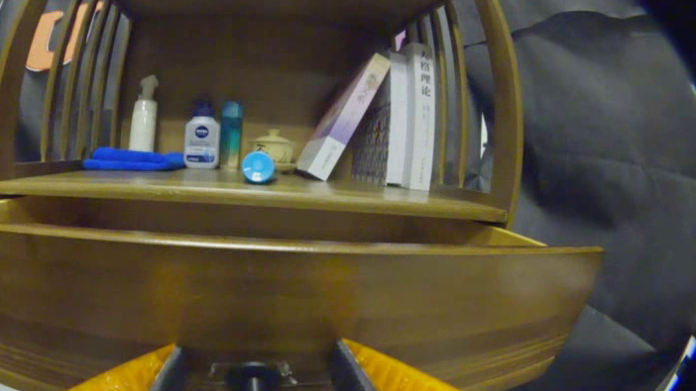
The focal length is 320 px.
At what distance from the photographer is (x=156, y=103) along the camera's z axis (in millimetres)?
499

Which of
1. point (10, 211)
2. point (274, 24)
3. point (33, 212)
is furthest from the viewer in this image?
point (274, 24)

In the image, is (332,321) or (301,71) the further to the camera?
(301,71)

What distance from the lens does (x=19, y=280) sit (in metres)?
0.09

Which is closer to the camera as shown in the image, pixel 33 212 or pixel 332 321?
pixel 332 321

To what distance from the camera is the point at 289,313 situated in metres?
0.13

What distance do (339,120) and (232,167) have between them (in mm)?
230

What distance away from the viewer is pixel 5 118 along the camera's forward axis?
0.16m

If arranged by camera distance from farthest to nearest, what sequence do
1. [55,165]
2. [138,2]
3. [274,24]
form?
[274,24], [138,2], [55,165]

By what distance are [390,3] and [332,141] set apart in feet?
1.07

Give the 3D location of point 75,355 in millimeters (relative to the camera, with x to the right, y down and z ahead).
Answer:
(-135, 97, 99)

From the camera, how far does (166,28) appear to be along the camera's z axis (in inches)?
18.76

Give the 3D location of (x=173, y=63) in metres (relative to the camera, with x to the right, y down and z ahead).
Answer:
(-0.309, -0.305, 0.497)

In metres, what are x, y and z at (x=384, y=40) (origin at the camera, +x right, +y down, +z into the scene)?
(0.105, -0.386, 0.618)

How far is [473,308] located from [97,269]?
195mm

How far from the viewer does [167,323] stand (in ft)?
0.37

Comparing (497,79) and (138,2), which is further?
(138,2)

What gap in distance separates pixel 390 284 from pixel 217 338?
84 millimetres

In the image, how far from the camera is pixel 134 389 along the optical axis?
7.4 centimetres

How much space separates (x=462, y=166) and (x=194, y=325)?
392 mm

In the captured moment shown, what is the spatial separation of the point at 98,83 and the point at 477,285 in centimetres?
58.5

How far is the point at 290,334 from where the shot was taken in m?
0.13

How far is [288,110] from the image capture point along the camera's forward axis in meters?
0.58
